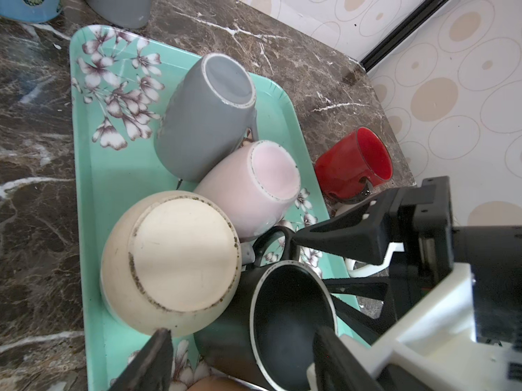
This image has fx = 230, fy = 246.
Query: Rotate the picture 90 degrees anticlockwise: which edge, top or bottom, is the green flowered tray at x=127, y=72 now closer to? Answer in JSON.
Result: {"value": "bottom"}
Query: Should a person facing the camera turn right to look at the red mug at x=353, y=167? Answer in JSON.
Result: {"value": "no"}
